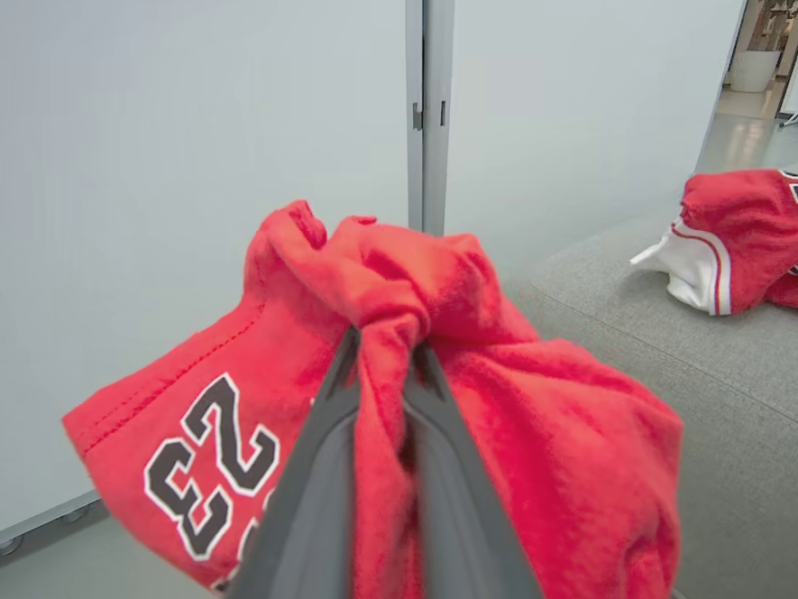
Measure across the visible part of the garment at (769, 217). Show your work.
Real size ≈ 11.3 cm
Opposite edges: (763, 299), (774, 169)
Apparent size = sqrt((774 - 763)^2 + (299 - 169)^2) = 130 px
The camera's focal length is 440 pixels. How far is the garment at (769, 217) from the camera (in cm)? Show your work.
Depth = focal length * real size / apparent size = 440 * 11.3 / 130 = 38.2 cm
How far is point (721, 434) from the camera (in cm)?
35.0
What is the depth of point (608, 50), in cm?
81.0
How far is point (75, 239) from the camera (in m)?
0.460
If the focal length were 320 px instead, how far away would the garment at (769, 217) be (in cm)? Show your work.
Depth = focal length * real size / apparent size = 320 * 11.3 / 130 = 27.8 cm
